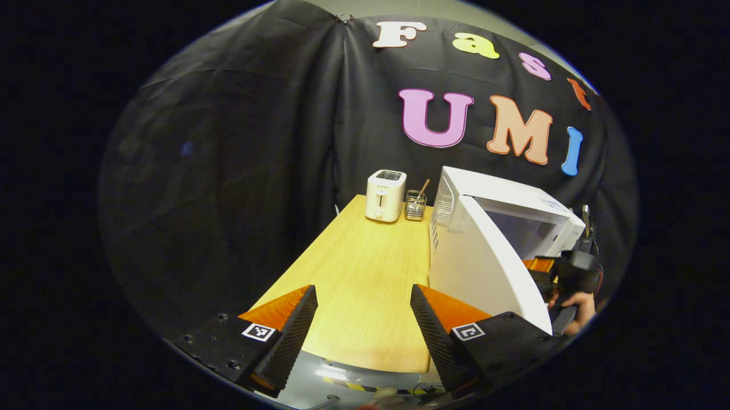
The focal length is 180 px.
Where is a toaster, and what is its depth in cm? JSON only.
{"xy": [385, 195], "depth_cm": 58.8}
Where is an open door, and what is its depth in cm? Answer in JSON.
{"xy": [485, 267], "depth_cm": 17.1}
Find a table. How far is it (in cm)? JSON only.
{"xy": [365, 285], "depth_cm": 36.3}
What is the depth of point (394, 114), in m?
0.69
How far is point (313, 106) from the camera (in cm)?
61.9
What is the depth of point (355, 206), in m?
0.73
